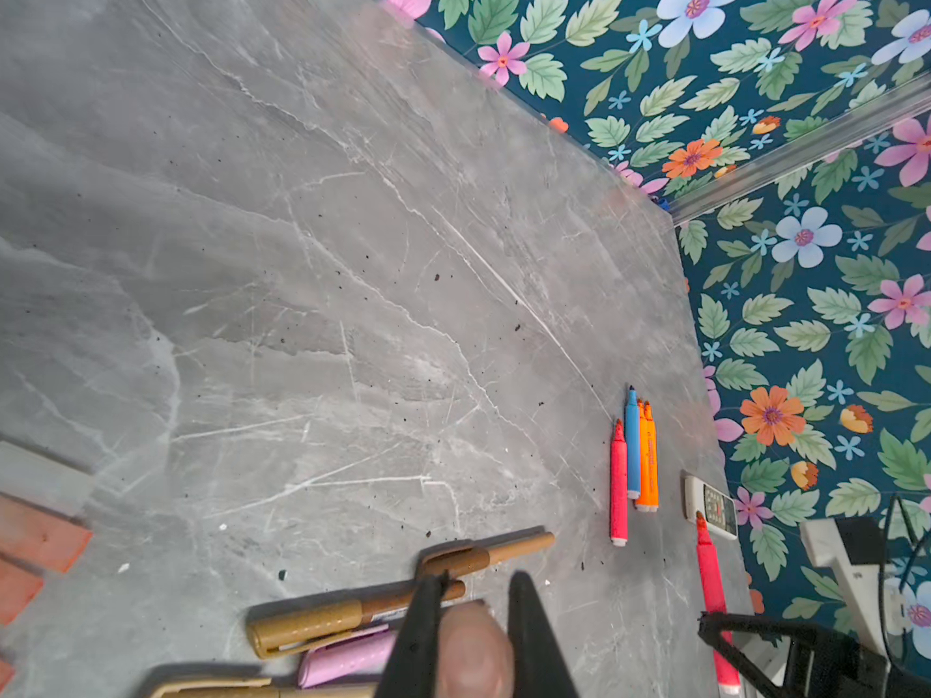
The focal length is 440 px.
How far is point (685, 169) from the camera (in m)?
0.72
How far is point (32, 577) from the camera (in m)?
0.17
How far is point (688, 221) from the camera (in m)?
0.82
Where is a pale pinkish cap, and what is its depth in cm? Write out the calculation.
Position in the image: (473, 671)
Opposite edges: (437, 666), (514, 670)
Span in the image = sqrt((514 - 437)^2 + (670 - 666)^2) = 77 px
Actual span ≈ 1.2 cm
Depth = focal length * actual span / span in the image = 440 * 1.2 / 77 = 6.9 cm
